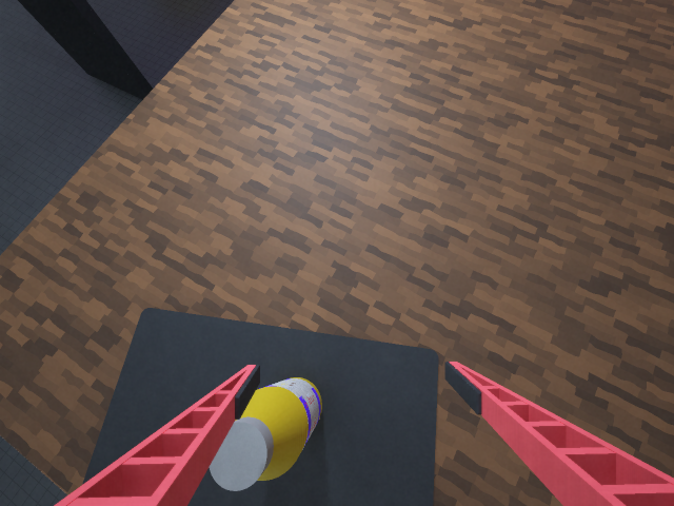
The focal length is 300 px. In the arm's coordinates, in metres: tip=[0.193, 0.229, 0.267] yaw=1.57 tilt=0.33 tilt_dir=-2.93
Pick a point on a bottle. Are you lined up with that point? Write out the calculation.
Bottle: pixel (268, 433)
Where the gripper would land: (354, 363)
Gap right in the picture ~ -0.046 m
Gap up in the picture ~ -0.031 m
Picture right, in the arm's axes = (cos(yaw), sin(yaw)) = (cos(1.57), sin(1.57)) = (0.001, 1.000)
Picture up, in the arm's axes = (-sin(yaw), cos(yaw)) = (-1.000, 0.001)
Move = gap right * picture right + gap up * picture up = -0.046 * (0.001, 1.000) + (-0.031) * (-1.000, 0.001) = (0.031, -0.046) m
New position = tip + move = (0.193, 0.229) + (0.031, -0.046) = (0.224, 0.183) m
Length of the move = sqrt(0.031**2 + (-0.046)**2) = 0.055 m
Lined up (within 0.02 m)? 0.055 >= 0.02, so no
